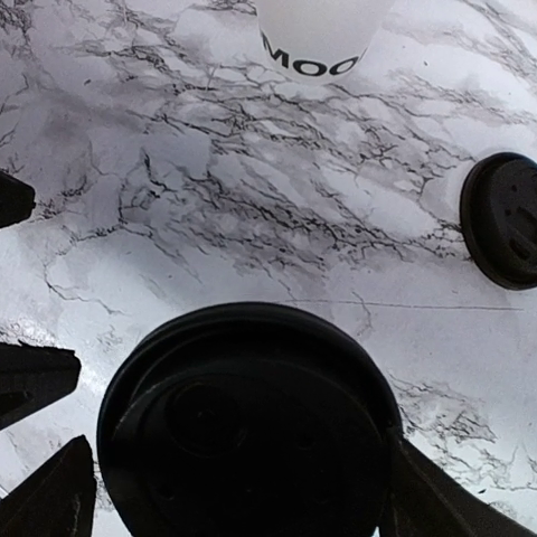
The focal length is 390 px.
- If every pixel's x is replaced by image width minus x, does the top cup then sit to the right or left of the black lid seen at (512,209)?
= right
- After the top cup and the black lid trade places, the black lid ends up on which side of where it started in the image, left or right?
= left
